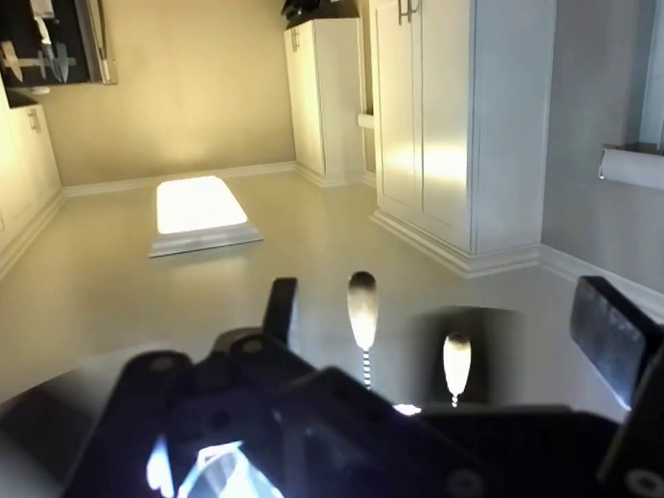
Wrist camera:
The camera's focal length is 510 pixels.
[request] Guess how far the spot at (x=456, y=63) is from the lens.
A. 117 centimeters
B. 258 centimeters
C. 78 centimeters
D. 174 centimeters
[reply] D
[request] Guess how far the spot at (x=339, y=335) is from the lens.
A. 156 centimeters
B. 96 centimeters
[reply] A
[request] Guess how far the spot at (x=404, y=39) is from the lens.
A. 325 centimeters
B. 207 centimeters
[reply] B
